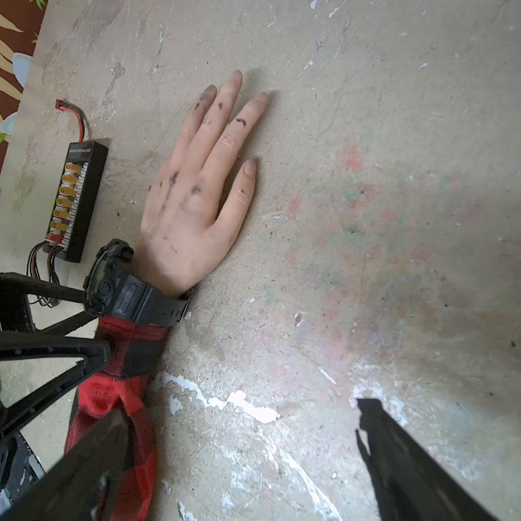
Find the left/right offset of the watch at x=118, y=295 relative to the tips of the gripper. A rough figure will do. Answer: Roughly 9 centimetres to the left.
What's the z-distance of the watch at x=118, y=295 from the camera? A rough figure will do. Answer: 20 centimetres or so.
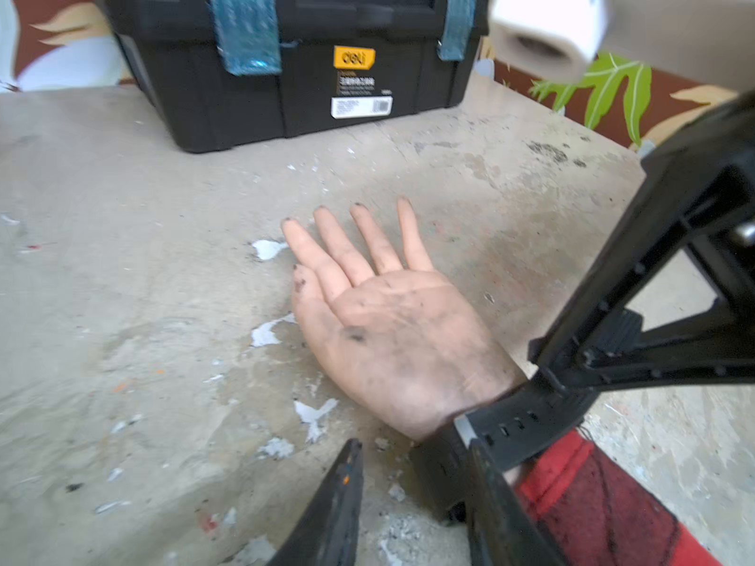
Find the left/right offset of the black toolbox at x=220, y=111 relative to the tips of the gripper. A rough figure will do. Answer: Roughly 18 centimetres to the left.
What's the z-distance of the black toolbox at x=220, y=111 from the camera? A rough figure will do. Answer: 29 centimetres or so.
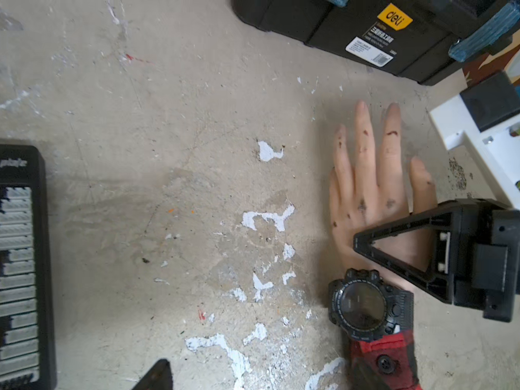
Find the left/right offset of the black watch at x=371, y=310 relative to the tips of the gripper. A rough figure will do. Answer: Roughly 9 centimetres to the right.
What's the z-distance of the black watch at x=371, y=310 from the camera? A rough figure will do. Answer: 22 centimetres or so.
